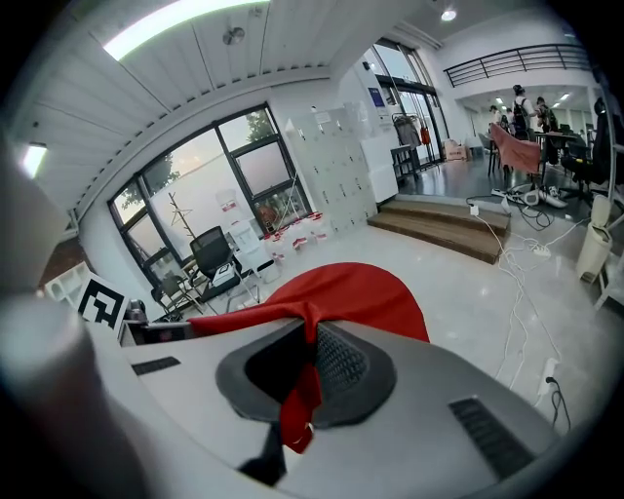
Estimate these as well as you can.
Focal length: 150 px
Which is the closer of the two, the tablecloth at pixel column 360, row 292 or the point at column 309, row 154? the tablecloth at pixel column 360, row 292
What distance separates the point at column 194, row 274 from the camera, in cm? about 134 centimeters
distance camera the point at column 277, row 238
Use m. about 1.88 meters
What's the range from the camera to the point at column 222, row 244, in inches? about 61 inches
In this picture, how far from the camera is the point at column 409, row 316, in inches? about 11 inches
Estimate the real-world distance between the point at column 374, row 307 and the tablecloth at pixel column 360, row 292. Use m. about 0.07 meters
